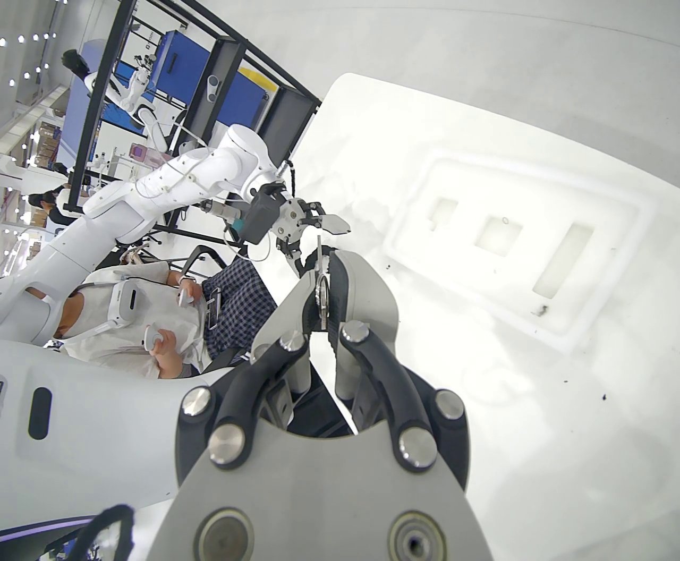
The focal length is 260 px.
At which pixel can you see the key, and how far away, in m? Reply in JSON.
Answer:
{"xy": [321, 291], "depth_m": 0.112}

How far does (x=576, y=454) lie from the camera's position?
0.281 metres

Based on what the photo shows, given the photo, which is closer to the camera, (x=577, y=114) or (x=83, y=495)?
(x=83, y=495)

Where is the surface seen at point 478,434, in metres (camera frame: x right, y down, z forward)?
(0.217, 0.247, 0.358)

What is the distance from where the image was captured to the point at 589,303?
0.904 ft

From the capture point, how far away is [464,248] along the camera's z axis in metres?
0.383

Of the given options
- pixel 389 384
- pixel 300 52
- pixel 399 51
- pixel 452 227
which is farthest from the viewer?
pixel 300 52

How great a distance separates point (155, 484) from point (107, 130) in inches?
207.13

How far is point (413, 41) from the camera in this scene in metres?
1.235

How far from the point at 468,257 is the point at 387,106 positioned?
37.9 cm

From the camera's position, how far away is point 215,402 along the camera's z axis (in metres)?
0.068

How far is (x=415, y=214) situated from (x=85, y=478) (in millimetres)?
626

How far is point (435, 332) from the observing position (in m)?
0.421

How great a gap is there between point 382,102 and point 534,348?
0.546 meters

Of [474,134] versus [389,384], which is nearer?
[389,384]

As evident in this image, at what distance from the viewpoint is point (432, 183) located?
0.432 meters

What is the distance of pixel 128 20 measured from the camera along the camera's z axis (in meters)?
0.599

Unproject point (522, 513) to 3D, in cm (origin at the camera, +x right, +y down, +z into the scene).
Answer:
(26.0, 33.6, 30.5)
